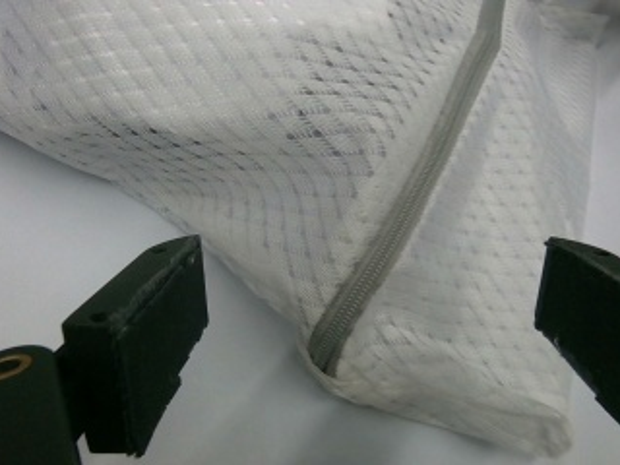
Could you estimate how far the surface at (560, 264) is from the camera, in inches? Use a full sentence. The surface at (560, 264) is at a depth of 3.5 inches.
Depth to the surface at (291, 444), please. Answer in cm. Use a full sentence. From where the picture was taken, the surface at (291, 444) is about 12.6 centimeters away.
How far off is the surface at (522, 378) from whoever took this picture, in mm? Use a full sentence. The surface at (522, 378) has a depth from the camera of 124 millimeters.
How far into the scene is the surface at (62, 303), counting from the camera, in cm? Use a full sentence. The z-distance from the camera to the surface at (62, 303) is 14.6 centimeters.
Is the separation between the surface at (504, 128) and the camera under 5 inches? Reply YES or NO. NO
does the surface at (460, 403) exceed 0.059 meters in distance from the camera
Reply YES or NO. YES
